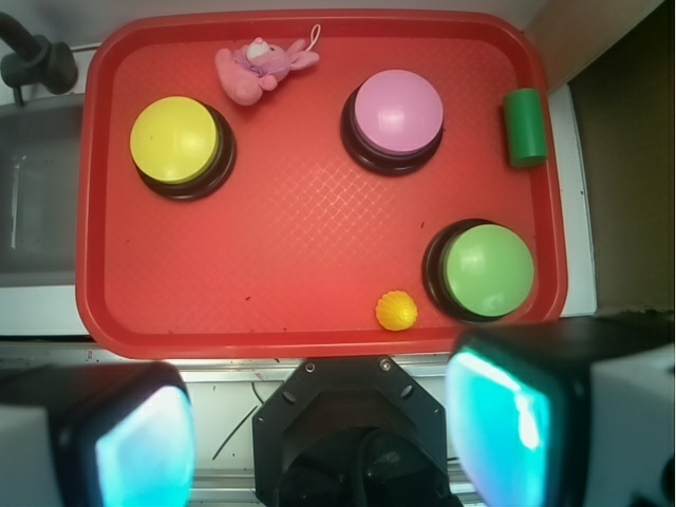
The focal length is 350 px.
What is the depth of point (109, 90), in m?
0.31
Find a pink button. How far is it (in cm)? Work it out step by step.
Pixel: (396, 117)
Edges: (354, 113), (443, 113)
Apparent size = 443 - 354 = 89 px
Physical size: about 7.2 cm
Distance = focal length * physical size / apparent size = 350 * 7.2 / 89 = 28.3 cm
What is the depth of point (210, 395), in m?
0.29
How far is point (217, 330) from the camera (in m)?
0.30
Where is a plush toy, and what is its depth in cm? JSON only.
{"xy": [257, 68], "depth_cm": 28.3}
